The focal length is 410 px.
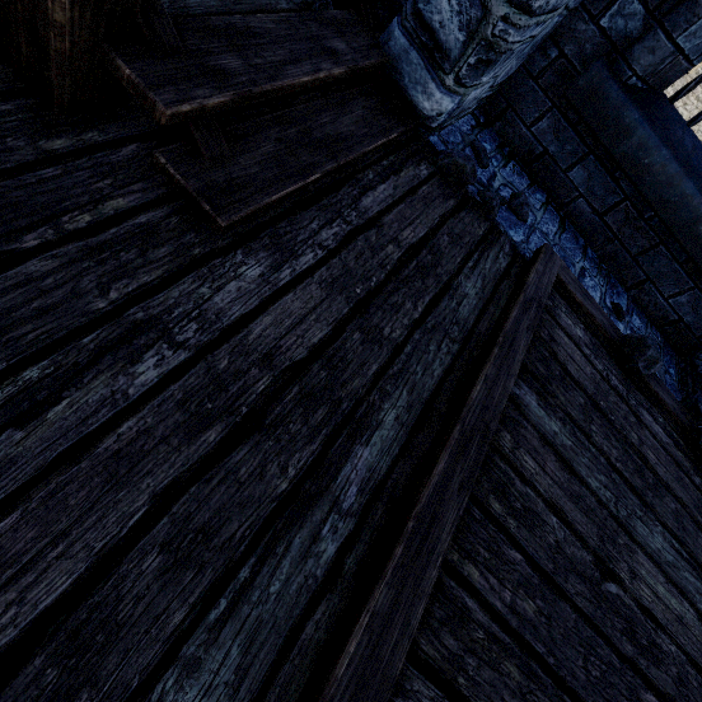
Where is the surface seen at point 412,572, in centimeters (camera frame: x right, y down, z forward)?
(19, 68, 128)

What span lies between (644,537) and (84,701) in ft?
7.82

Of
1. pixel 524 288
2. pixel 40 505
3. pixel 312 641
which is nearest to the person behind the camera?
pixel 40 505

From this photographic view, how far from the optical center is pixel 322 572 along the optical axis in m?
1.25

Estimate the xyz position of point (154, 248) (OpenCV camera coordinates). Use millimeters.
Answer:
(-643, -339, 1346)

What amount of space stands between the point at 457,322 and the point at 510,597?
1182mm

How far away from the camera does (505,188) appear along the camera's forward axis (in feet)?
9.60

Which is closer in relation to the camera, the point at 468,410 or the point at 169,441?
the point at 169,441

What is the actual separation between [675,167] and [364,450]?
2.91m

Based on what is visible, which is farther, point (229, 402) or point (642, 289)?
point (642, 289)

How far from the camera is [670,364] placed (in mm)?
3366

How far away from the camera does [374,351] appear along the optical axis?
169 centimetres

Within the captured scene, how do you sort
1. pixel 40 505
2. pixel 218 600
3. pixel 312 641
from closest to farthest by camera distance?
1. pixel 40 505
2. pixel 218 600
3. pixel 312 641

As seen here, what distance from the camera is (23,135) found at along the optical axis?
4.13 ft

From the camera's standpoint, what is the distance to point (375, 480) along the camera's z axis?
147 cm

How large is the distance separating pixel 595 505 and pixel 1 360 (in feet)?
7.74

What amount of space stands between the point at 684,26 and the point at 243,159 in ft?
9.24

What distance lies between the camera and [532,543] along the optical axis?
1.64m

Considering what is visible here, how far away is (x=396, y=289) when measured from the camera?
74.9 inches

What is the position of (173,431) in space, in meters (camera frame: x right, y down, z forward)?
(-0.50, 0.23, 1.18)

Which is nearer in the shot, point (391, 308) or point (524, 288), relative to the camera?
point (391, 308)

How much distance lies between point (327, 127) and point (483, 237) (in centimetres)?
120

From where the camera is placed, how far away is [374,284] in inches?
72.4
